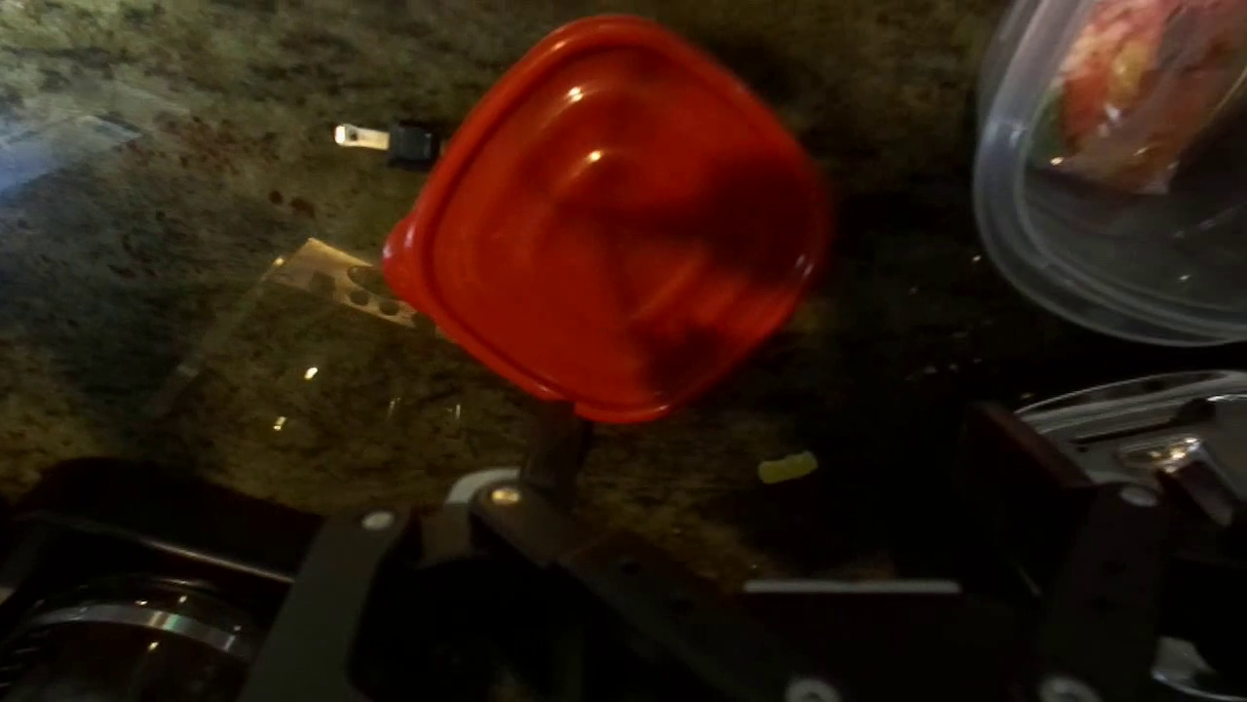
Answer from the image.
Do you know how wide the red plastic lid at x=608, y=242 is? 15.6 centimetres
